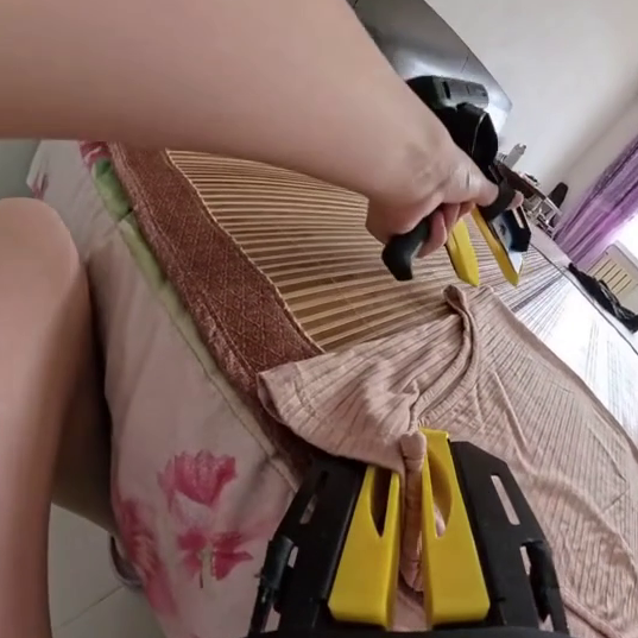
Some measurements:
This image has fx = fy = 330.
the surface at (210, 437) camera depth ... 18 cm
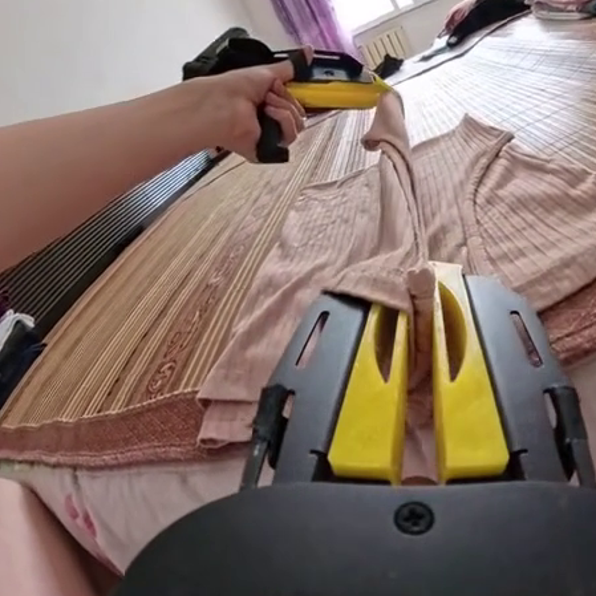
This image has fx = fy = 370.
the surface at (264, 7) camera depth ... 324 cm
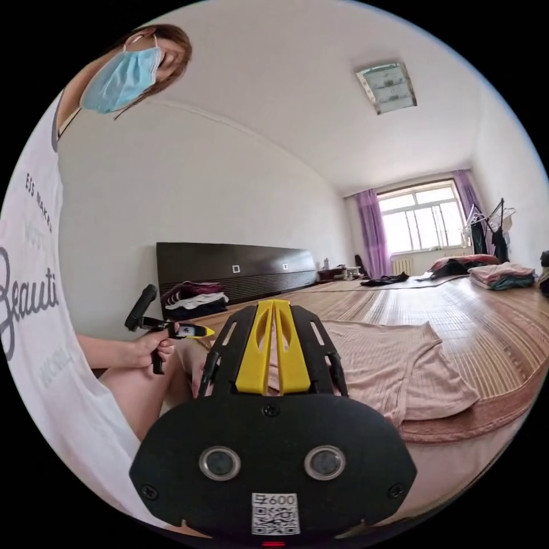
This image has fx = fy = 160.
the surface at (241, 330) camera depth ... 9 cm
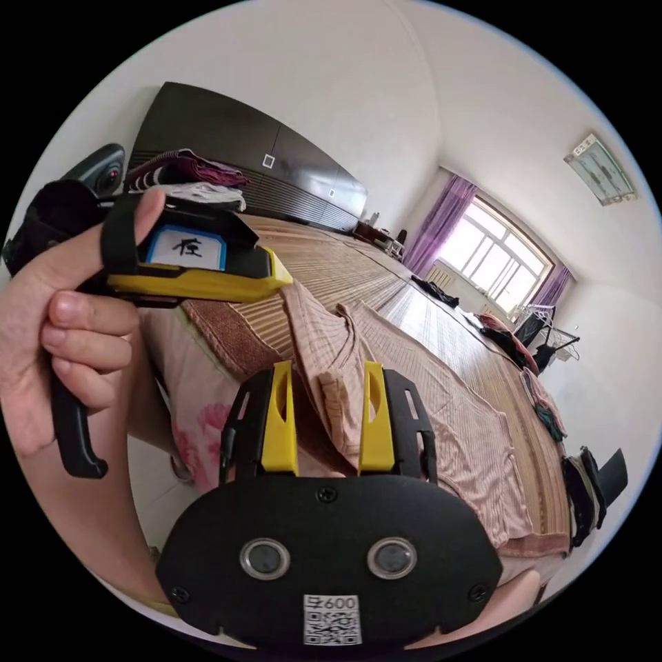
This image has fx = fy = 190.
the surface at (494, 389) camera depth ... 57 cm
